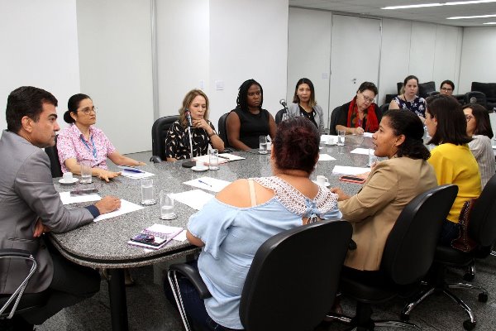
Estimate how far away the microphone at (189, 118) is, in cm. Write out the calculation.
Opposite edges: (187, 109), (190, 127)
True size across the view ≈ 14.0 cm
Size in pixels = sqrt((190 - 187)^2 + (127 - 109)^2) = 18 px
Focal length ≈ 450 px
Distance = focal length * true size / size in pixels = 450 * 14.0 / 18 = 350.0 cm
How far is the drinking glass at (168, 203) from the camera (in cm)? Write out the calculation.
Opposite edges: (165, 190), (166, 220)
True size across the view ≈ 13.8 cm
Size in pixels = sqrt((166 - 165)^2 + (220 - 190)^2) = 30 px
Distance = focal length * true size / size in pixels = 450 * 13.8 / 30 = 207.0 cm
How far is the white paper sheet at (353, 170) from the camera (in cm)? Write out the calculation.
Opposite edges: (332, 170), (370, 170)
True size across the view ≈ 26.2 cm
Size in pixels = 370 - 332 = 38 px
Distance = focal length * true size / size in pixels = 450 * 26.2 / 38 = 310.3 cm
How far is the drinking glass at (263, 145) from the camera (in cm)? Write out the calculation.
Opposite edges: (263, 135), (263, 154)
True size across the view ≈ 15.5 cm
Size in pixels = 154 - 135 = 19 px
Distance = focal length * true size / size in pixels = 450 * 15.5 / 19 = 367.1 cm
